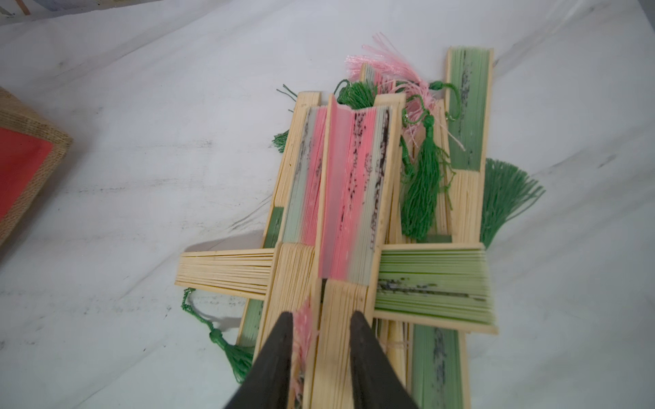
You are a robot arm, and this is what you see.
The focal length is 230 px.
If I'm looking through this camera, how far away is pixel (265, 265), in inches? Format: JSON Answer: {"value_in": 6.0}
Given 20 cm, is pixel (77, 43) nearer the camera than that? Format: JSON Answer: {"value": false}
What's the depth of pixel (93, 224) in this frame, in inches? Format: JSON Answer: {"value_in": 8.2}
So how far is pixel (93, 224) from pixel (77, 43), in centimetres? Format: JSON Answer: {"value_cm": 22.6}
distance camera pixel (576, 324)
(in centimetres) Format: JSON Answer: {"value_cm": 14.6}
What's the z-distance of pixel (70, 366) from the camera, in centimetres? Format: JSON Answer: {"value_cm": 17.7}
